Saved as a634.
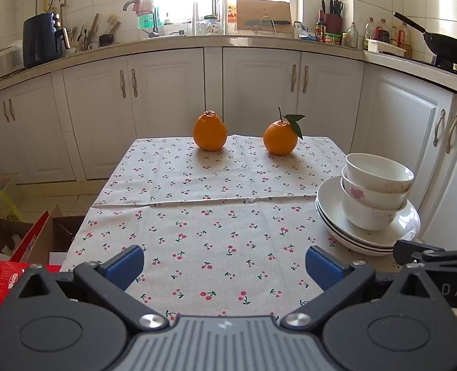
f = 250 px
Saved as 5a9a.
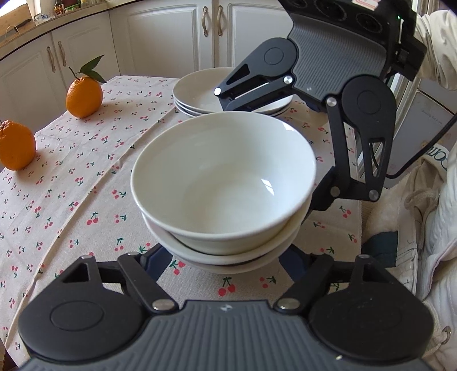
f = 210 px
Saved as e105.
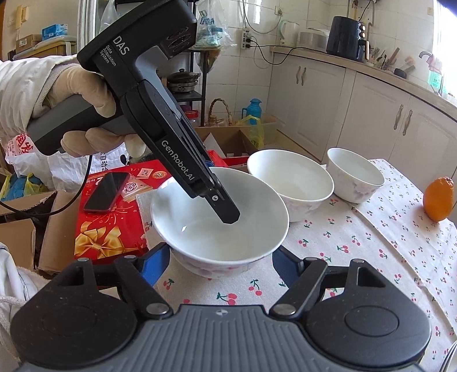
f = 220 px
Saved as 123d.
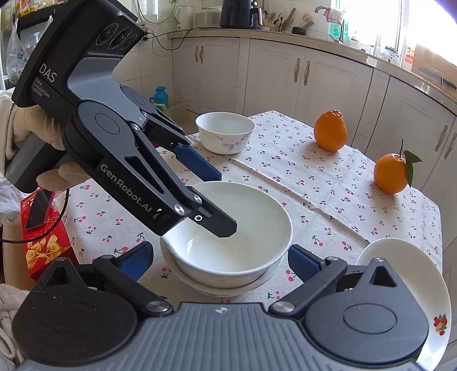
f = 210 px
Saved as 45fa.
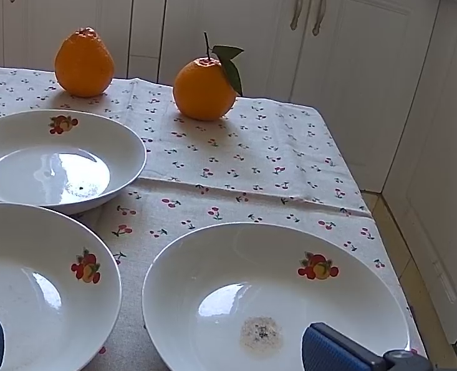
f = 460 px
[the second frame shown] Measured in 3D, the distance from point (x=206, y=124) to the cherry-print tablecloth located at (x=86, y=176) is 19.3 cm.
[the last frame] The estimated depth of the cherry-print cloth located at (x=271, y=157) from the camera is 56.0 cm.
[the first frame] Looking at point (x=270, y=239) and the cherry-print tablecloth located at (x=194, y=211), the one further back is the cherry-print tablecloth located at (x=194, y=211).
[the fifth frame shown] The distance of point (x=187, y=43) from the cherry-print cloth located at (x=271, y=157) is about 78.2 cm.
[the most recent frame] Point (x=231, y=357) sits 28.2 cm from the camera.
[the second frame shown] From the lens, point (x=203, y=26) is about 68.5 cm away.
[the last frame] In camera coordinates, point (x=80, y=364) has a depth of 22.4 cm.
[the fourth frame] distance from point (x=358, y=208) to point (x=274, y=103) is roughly 106.5 cm
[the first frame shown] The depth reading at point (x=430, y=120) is 69.2 cm.
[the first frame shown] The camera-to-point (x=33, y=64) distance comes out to 93.3 cm.
